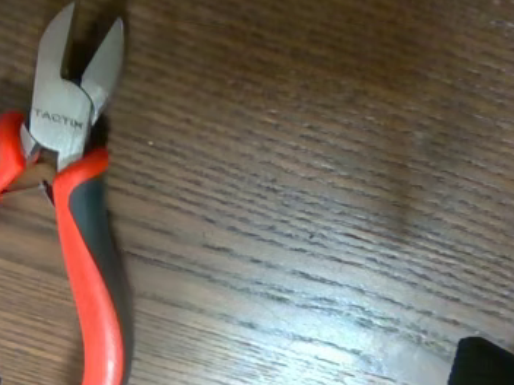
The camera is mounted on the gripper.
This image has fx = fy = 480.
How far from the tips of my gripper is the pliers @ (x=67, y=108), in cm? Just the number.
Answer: 6.0
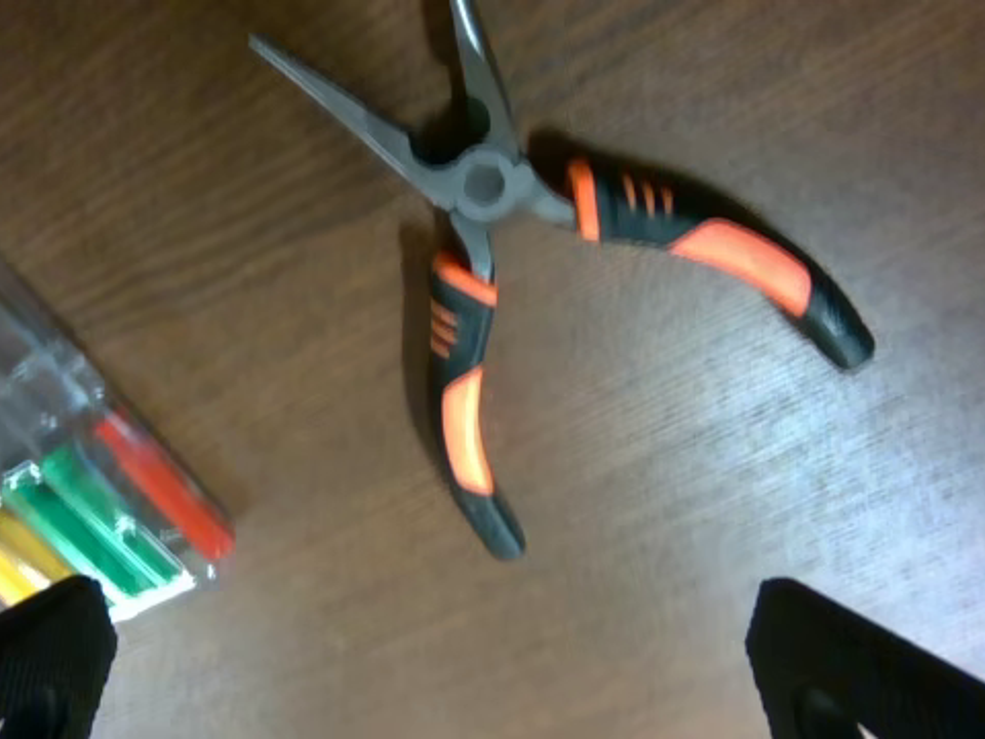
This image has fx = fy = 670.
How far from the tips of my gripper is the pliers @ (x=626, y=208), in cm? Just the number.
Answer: 10.2
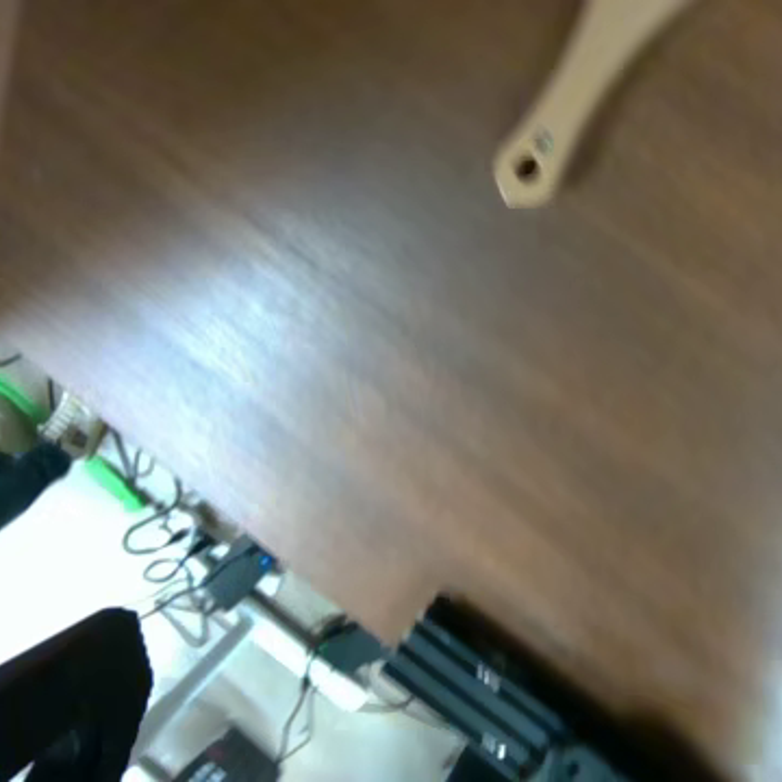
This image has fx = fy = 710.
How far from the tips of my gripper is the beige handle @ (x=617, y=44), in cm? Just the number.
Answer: 23.1
